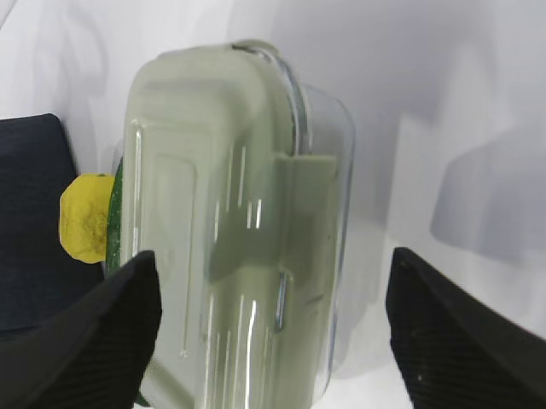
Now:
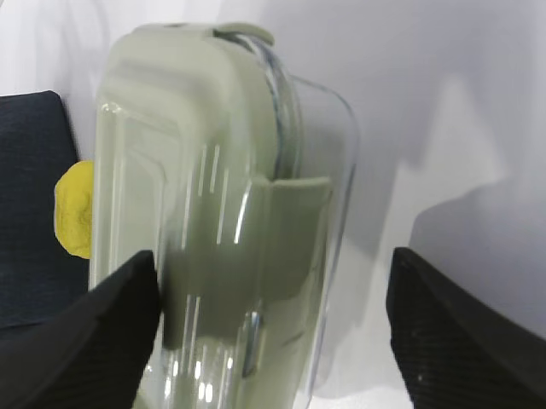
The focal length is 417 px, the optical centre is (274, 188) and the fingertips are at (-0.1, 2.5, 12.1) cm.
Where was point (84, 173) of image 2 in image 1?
[88, 184]
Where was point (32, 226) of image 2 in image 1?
[37, 234]
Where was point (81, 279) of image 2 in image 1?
[90, 280]
